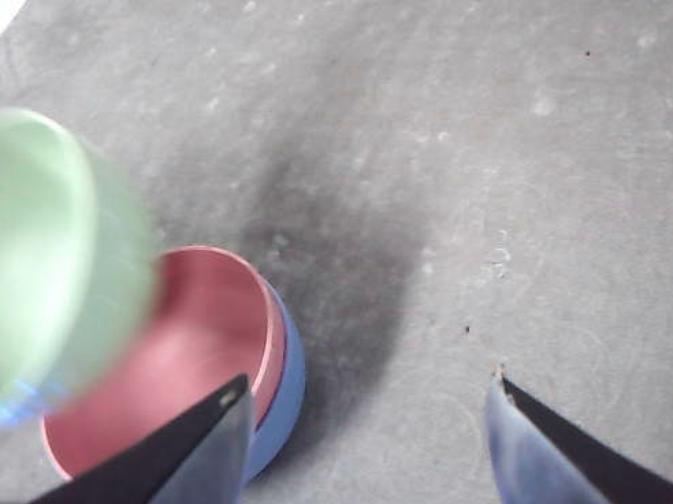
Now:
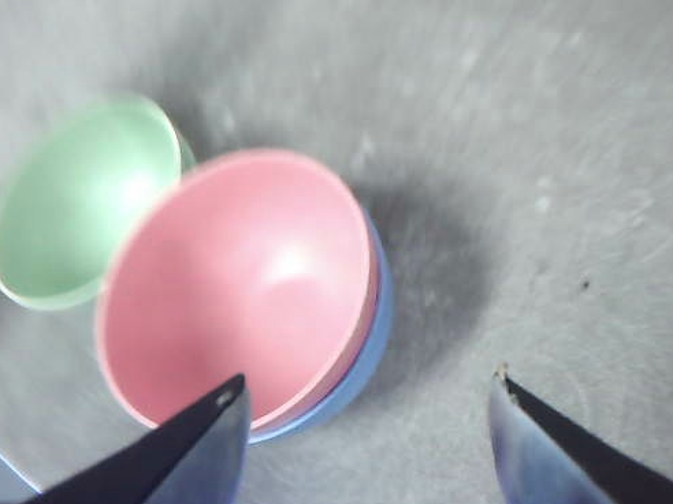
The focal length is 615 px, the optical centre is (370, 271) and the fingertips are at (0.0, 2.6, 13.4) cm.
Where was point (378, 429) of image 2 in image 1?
[305, 484]
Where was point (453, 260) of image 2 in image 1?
[358, 324]
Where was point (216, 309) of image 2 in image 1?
[148, 398]
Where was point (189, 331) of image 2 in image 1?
[123, 420]
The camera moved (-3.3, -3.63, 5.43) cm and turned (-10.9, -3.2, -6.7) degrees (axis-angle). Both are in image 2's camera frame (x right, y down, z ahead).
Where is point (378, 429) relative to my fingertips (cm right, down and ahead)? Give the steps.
In image 1: (305, 484)
Lens distortion: small
With the camera's turn undone = (305, 484) rotated by (10.9, 3.2, 6.7) degrees = (325, 353)
Disparity in y = 353 − 429 = -76 px
Pixels from centre = 353 − 271 = 82 px
Depth = (focal length × move down − pixels from centre × move ahead) ÷ disparity = (615 × (-3.63) − 82 × 5.43) ÷ (-76) = (-2232.45 − 445.26) ÷ (-76) = -2677.71 ÷ (-76) = 35.2 cm
Right of the camera = (x − centre x) × depth ÷ focal length = (378 − 370) × 35.2 ÷ 615 = 0.5 cm
Down from the camera = (y − centre y) × depth ÷ focal length = (429 − 271) × 35.2 ÷ 615 = 9.0 cm
From the fingertips = (right, down, depth) − fingertips = (0.5, 9.0, 35.2) − (0.0, 2.6, 13.4) = (0.5, 6.4, 21.8) cm
Would the fingertips close on that exact spot? no
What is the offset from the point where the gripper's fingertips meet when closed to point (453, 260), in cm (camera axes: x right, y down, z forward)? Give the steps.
In image 1: (358, 324)
Lens distortion: small
With the camera's turn undone = (358, 324) rotated by (10.9, 3.2, 6.7) degrees = (393, 207)
Disparity in x = 393 − 453 = -60 px
Pixels from centre = 393 − 370 = 23 px
Depth = (focal length × move right − pixels from centre × move ahead) ÷ disparity = (615 × (-3.3) − 23 × 5.43) ÷ (-60) = (-2029.5 − 124.89) ÷ (-60) = -2154.39 ÷ (-60) = 35.9 cm
Right of the camera = (x − centre x) × depth ÷ focal length = (453 − 370) × 35.9 ÷ 615 = 4.8 cm
Down from the camera = (y − centre y) × depth ÷ focal length = (260 − 271) × 35.9 ÷ 615 = -0.6 cm
From the fingertips = (right, down, depth) − fingertips = (4.8, -0.6, 35.9) − (0.0, 2.6, 13.4) = (4.8, -3.2, 22.5) cm
Would the fingertips close on that exact spot? no
